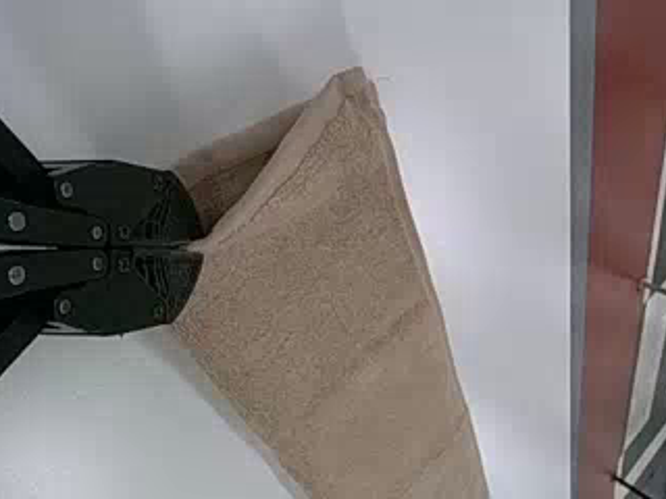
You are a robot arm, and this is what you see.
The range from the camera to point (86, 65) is 18.6 cm.
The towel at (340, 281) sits 27.2 cm from the camera.
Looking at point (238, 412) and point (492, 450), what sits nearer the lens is point (238, 412).
